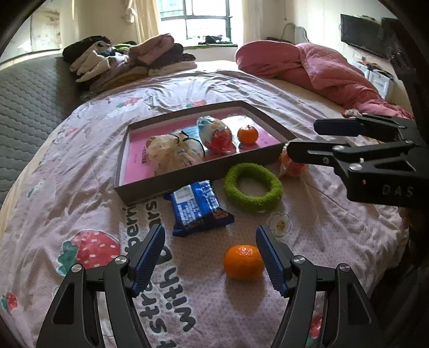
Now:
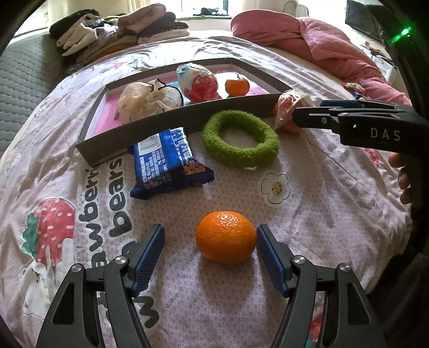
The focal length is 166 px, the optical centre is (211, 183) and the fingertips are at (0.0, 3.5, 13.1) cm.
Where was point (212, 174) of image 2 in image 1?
[233, 218]
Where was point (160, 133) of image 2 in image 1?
[191, 185]
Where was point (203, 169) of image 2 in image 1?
[227, 215]
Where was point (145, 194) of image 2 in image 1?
[184, 234]
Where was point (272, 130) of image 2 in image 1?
[277, 179]
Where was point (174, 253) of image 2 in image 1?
[207, 275]
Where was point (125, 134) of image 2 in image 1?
[160, 183]
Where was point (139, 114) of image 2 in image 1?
[169, 164]
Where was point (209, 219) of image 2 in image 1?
[233, 251]
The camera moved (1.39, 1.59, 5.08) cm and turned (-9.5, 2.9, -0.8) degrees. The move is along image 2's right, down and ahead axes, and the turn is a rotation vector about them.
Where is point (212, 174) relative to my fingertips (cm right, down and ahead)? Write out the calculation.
Match in image 1: (233, 218)
Lens distortion: small
Corrected for the turn = (233, 218) rotated by (9.5, -2.9, 0.8) degrees = (224, 190)
Shift in y = 190 - 174 = 16 px
Pixels from centre = 190 - 183 = 7 px
Depth = (focal length * move down - pixels from centre * move ahead) / shift = (166 * 1.59 - 7 * 5.08) / 16 = (263.94 - 35.56) / 16 = 228.38 / 16 = 14.3 cm
Right of the camera = (x - centre x) * depth / focal length = (212 - 211) * 14.3 / 166 = 0.1 cm
Down from the camera = (y - centre y) * depth / focal length = (174 - 183) * 14.3 / 166 = -0.8 cm
Offset = (right, down, depth) - fingertips = (0.1, -0.8, 14.3) - (0.0, 3.5, 13.1) = (0.1, -4.3, 1.2) cm
Between the fingers? no
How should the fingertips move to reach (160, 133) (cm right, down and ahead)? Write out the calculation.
Match in image 1: (191, 185)
Lens distortion: too large to triangulate
Estimated depth: about 14.5 cm
Right of the camera: about -4.8 cm
Down from the camera: about -4.7 cm
Offset = (right, down, depth) - fingertips = (-4.8, -4.7, 14.5) - (0.0, 3.5, 13.1) = (-4.8, -8.2, 1.4) cm
Between the fingers? no
